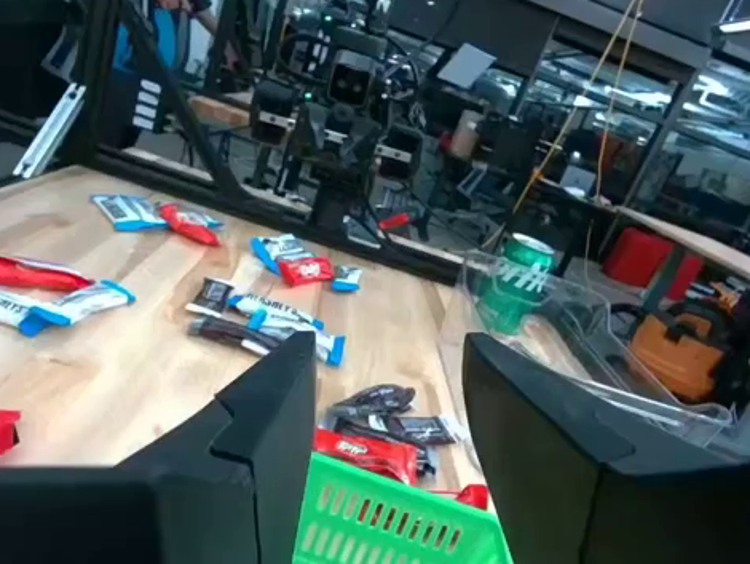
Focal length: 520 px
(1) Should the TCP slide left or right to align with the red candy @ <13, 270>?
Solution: left
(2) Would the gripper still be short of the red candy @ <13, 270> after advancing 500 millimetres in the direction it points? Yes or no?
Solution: no
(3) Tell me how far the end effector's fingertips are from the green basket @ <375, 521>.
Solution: approx. 0.191 metres
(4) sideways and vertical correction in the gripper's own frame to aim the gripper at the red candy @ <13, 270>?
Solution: left 0.278 metres; down 0.085 metres
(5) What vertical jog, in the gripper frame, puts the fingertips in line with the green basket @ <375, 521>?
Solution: down 0.157 metres
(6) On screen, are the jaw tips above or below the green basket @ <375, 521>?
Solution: above
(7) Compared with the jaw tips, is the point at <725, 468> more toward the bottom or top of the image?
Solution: bottom
